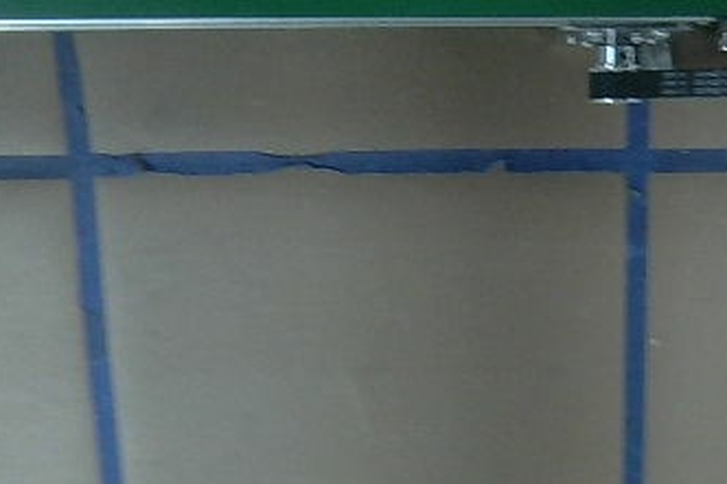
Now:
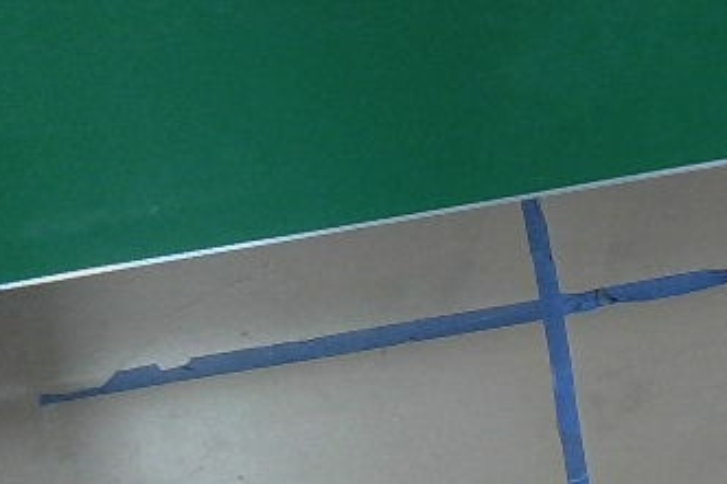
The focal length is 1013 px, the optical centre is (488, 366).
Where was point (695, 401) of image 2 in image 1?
[234, 296]
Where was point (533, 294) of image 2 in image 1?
[60, 148]
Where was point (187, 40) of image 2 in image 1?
out of view
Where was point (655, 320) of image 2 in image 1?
[197, 200]
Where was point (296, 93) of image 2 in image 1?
out of view
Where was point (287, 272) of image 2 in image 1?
out of view
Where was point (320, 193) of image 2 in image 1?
out of view
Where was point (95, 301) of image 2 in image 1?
out of view
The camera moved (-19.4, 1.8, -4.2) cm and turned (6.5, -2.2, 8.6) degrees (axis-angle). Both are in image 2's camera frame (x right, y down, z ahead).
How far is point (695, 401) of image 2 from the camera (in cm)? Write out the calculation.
Same point in image 1: (234, 296)
Lens distortion: small
Corrected for the turn = (234, 296) rotated by (-6.5, 2.2, -8.6) degrees = (276, 446)
Shift in x = 276 - 695 = -419 px
Pixels from centre = 276 - 488 = -212 px
Depth = (focal length * move right - pixels from centre * move ahead) / shift = (1013 * (-19.4) - (-212) * (-4.2)) / (-419) = (-19652.2 - 890.4) / (-419) = -20542.6 / (-419) = 49.0 cm
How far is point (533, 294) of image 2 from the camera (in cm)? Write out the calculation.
Same point in image 1: (60, 148)
Lens distortion: small
Corrected for the turn = (60, 148) rotated by (-6.5, 2.2, -8.6) degrees = (92, 329)
Shift in x = 92 - 533 = -441 px
Pixels from centre = 92 - 488 = -396 px
Depth = (focal length * move right - pixels from centre * move ahead) / shift = (1013 * (-19.4) - (-396) * (-4.2)) / (-441) = (-19652.2 - 1663.2) / (-441) = -21315.4 / (-441) = 48.3 cm
